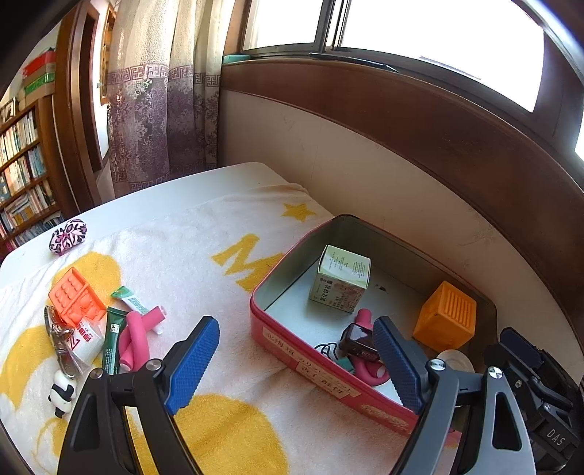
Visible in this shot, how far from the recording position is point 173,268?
259mm

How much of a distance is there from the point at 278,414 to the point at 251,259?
0.19m

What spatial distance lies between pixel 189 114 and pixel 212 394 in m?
0.86

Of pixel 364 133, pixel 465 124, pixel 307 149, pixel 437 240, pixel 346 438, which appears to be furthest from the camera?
pixel 307 149

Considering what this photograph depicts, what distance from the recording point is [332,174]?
399 mm

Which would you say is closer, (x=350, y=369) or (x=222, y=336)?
(x=350, y=369)

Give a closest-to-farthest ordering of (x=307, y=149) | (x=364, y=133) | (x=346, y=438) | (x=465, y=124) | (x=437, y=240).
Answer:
1. (x=346, y=438)
2. (x=465, y=124)
3. (x=437, y=240)
4. (x=364, y=133)
5. (x=307, y=149)

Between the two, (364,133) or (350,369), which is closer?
(350,369)

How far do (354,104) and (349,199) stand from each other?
17.0 cm

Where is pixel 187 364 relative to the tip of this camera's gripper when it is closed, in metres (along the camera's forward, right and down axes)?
(-0.056, -0.043, 0.008)

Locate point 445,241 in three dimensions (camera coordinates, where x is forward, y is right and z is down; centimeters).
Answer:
(25.6, 20.1, -2.1)

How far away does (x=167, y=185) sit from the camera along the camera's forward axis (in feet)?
1.36

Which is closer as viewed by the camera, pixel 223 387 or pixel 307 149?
pixel 223 387

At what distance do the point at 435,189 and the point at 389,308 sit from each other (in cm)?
16.5

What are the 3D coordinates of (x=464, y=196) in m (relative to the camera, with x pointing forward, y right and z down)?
(0.206, 0.201, -0.072)

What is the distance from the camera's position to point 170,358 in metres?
0.07

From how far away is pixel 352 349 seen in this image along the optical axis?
17.2cm

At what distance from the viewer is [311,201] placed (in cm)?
40.4

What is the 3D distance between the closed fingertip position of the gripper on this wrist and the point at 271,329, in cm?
4.3

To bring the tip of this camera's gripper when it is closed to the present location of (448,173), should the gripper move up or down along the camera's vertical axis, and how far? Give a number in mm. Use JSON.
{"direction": "up", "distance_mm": 137}

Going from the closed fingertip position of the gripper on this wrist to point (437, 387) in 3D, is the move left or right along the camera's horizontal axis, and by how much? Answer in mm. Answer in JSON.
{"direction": "right", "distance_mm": 48}

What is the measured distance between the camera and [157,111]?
50.2cm

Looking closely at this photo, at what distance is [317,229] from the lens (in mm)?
241

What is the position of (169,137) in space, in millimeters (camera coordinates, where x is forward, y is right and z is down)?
(634, -457, -433)

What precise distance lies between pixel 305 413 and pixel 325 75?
477 millimetres

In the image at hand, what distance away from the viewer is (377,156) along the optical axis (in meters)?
0.30

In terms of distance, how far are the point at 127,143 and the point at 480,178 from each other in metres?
0.87
